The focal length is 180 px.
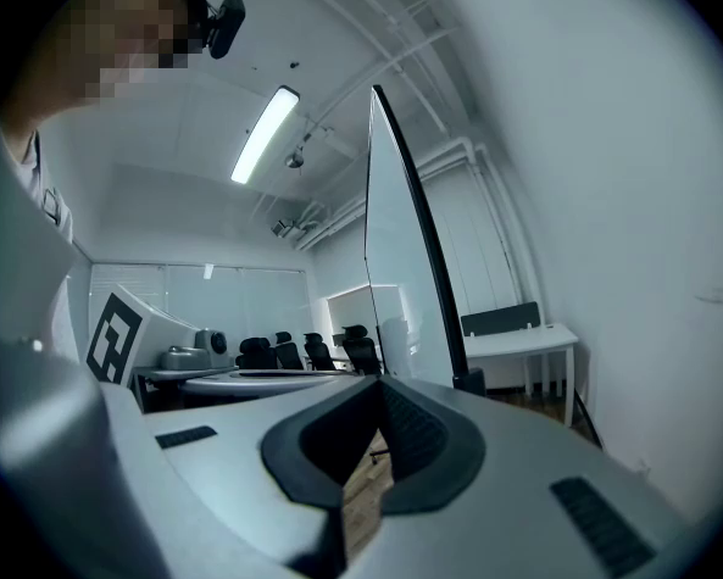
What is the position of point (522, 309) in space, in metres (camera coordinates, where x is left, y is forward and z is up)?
(-1.562, 1.413, -0.194)

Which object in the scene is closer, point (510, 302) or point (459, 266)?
point (510, 302)

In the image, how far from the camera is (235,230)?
9.265ft

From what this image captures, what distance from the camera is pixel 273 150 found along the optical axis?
212.9cm

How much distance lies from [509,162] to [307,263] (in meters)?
3.683

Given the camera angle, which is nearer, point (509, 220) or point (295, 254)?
point (509, 220)

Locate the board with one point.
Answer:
[393,273]

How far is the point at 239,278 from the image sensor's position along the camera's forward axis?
2.748 m

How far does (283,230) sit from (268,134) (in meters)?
2.143

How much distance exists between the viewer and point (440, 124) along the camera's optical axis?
1.438 meters

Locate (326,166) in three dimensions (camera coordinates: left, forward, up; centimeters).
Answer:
(59.6, 263.7, 198.1)

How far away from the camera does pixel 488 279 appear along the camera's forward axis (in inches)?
67.73

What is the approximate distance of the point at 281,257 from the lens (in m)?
3.355

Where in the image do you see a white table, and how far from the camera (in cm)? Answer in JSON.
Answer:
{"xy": [521, 339], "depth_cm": 121.0}

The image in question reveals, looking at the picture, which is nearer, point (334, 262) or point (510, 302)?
point (510, 302)

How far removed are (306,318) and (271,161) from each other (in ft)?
8.953

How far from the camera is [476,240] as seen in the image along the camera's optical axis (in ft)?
5.832

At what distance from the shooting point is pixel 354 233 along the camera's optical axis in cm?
311.0

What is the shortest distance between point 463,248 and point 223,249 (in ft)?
11.540
